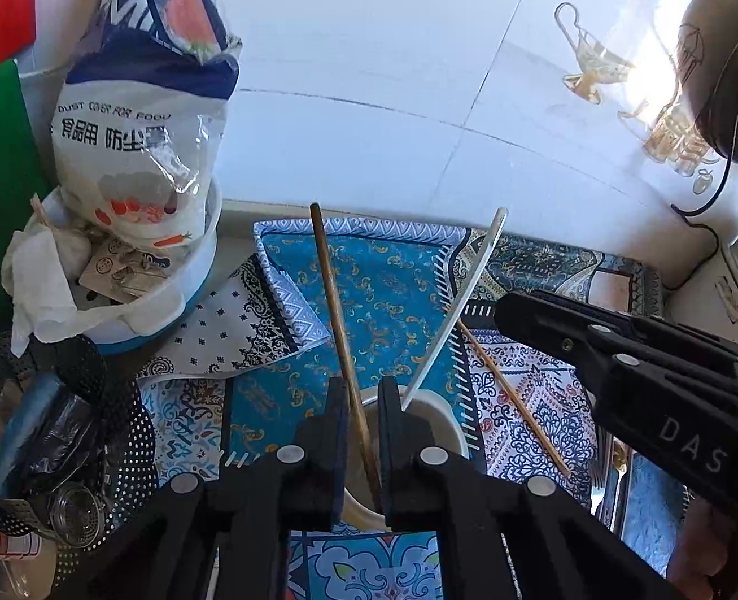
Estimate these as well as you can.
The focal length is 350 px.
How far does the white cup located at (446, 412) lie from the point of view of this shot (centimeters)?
21.1 cm
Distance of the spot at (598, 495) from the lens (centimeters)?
28.4 cm
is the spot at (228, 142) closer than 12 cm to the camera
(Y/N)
N
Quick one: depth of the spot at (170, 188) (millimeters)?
191 mm
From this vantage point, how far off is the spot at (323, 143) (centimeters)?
29.4 cm
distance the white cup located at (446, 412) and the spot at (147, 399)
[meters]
0.234 m
